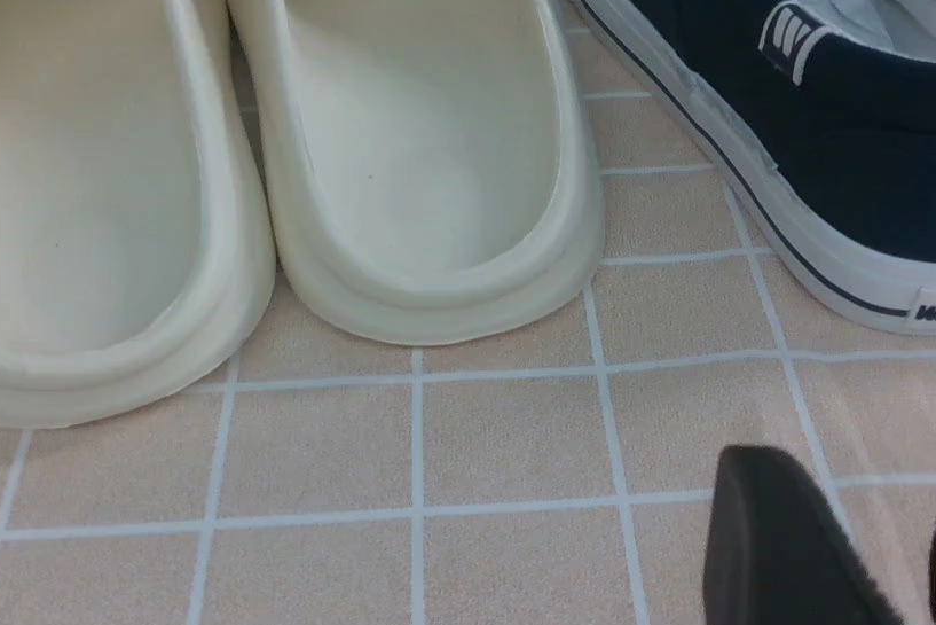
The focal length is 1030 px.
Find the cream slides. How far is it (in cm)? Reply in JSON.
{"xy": [415, 73], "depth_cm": 38.9}
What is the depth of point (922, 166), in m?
0.287
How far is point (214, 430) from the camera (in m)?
0.310
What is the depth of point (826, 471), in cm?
29.6
